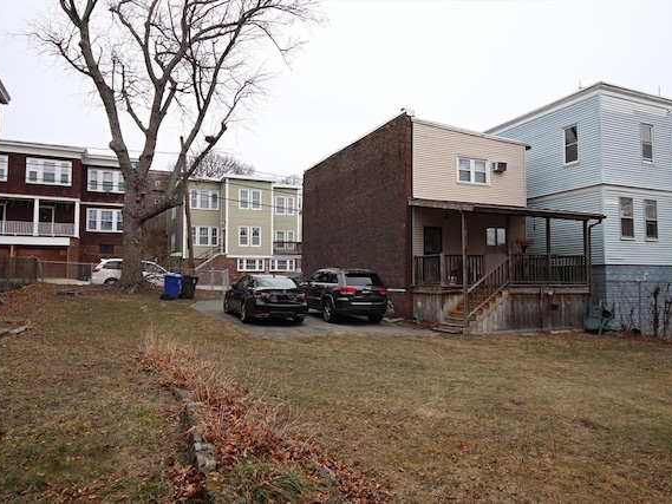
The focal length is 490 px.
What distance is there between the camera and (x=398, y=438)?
514cm

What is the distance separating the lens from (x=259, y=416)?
4738 millimetres

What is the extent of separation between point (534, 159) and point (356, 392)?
18.6 meters

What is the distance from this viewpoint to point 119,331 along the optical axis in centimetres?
1149

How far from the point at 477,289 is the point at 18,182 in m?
37.2

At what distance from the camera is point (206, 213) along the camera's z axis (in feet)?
142

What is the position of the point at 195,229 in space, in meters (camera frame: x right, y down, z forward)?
(-12.37, -1.98, 43.08)

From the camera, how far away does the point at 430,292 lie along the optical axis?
53.5 ft

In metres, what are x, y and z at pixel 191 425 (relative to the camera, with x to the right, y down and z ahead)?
(-1.31, 1.58, 4.44)

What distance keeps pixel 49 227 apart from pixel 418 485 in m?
42.0

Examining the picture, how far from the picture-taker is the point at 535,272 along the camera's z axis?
16592 millimetres

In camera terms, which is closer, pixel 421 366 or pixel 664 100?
pixel 421 366

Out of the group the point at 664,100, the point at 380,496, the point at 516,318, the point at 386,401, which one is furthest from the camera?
the point at 664,100

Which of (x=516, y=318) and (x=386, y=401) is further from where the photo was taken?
(x=516, y=318)

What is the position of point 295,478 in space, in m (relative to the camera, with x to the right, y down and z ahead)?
(-0.28, 1.60, 3.44)

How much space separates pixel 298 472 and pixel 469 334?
1190cm

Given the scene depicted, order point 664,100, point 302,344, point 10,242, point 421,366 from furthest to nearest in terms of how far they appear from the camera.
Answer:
point 10,242 > point 664,100 > point 302,344 > point 421,366

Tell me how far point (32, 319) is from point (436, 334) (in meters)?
10.9

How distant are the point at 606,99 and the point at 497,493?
19.4 m

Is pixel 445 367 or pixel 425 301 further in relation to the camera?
pixel 425 301

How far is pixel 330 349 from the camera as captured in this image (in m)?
10.9

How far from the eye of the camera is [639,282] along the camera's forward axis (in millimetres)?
19126

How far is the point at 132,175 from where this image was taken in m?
23.0
